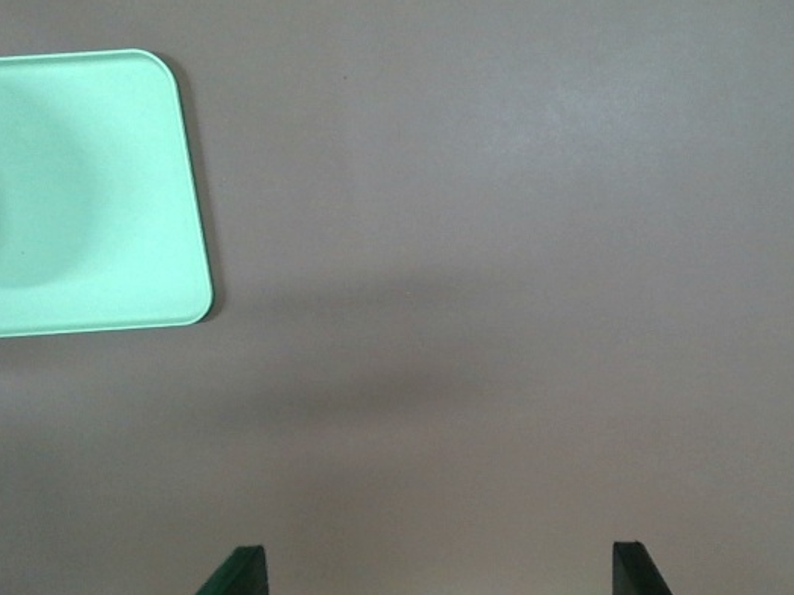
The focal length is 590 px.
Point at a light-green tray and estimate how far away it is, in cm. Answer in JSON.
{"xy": [97, 230], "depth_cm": 59.1}
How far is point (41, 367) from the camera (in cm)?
62.8
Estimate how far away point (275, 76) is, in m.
0.560
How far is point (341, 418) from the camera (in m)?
0.643
